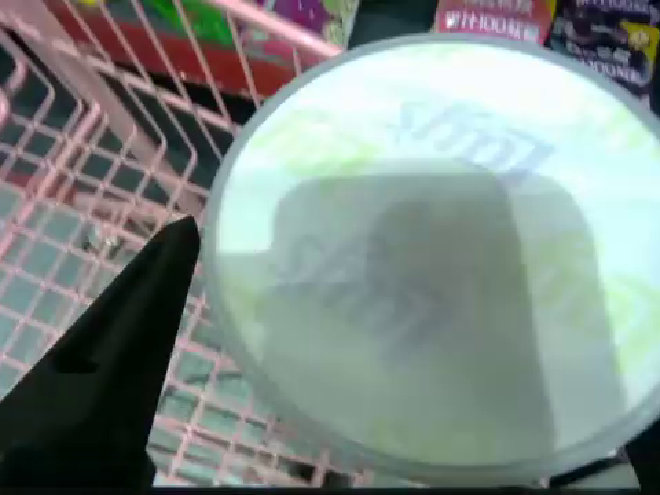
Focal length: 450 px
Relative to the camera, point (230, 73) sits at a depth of 0.447 m.
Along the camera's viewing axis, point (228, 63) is 0.442 m out.
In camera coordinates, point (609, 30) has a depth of 0.462 m.
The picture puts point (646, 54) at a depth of 0.452 m.
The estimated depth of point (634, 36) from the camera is 0.458 m.
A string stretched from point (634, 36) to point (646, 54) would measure 0.024 m.
